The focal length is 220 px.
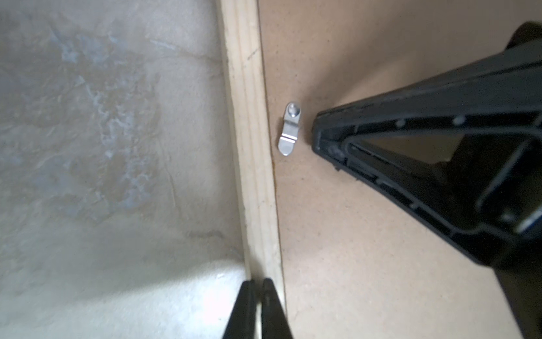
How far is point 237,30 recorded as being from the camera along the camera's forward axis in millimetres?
87

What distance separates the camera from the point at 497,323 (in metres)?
0.17

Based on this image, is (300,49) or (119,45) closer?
(119,45)

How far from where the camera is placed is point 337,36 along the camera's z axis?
4.56 inches

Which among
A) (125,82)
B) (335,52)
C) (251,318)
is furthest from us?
(335,52)

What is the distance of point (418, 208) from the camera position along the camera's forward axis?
9.6 cm

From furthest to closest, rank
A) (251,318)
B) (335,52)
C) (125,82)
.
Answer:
(335,52) → (125,82) → (251,318)

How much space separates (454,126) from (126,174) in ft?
0.42

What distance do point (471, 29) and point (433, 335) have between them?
0.599 ft

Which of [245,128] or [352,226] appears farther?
[352,226]

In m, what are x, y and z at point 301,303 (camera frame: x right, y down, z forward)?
(0.017, 0.071, 0.126)

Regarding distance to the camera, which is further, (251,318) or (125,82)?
(125,82)

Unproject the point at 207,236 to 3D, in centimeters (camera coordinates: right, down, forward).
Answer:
(-3.2, 3.2, 10.9)

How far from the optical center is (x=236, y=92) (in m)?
0.09

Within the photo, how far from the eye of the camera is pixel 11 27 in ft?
0.26

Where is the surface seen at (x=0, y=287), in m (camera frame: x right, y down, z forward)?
(-0.116, 0.047, 0.087)

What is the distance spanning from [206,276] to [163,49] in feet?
0.34

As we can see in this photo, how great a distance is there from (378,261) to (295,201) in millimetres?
65

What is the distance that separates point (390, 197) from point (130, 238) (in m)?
0.12

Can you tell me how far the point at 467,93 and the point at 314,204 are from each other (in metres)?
0.07

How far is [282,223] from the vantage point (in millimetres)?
118

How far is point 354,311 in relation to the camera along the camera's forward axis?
13.6 cm

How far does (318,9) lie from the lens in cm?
11.2
